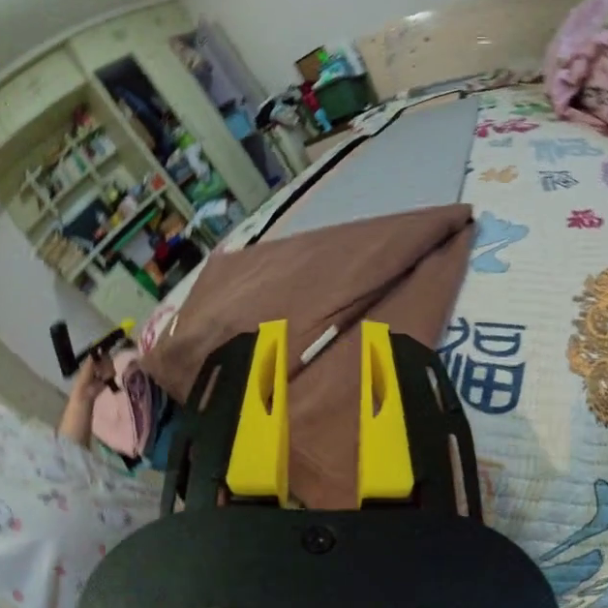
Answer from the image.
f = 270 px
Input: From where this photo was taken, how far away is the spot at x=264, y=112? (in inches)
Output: 100.2 inches
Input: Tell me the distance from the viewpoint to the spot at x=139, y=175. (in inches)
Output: 108.2 inches
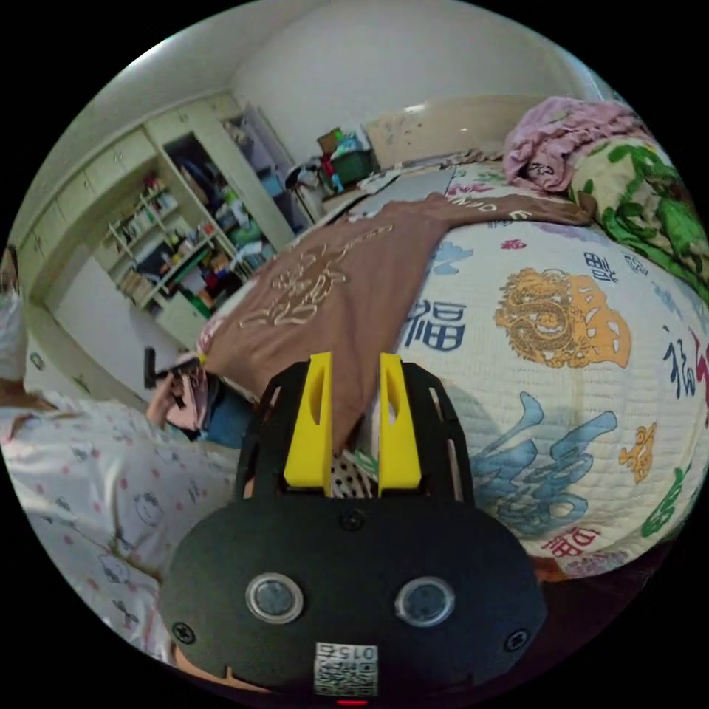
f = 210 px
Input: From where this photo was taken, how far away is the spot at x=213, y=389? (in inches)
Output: 34.5 inches
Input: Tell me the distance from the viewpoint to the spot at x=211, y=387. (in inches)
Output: 34.2 inches
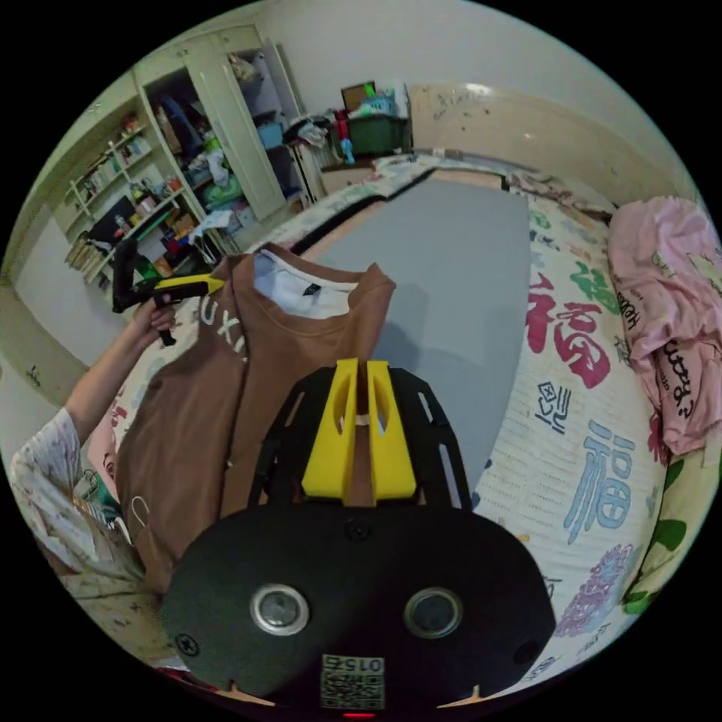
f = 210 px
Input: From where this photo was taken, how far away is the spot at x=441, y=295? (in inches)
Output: 15.4 inches
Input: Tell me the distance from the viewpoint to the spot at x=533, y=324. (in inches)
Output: 12.5 inches
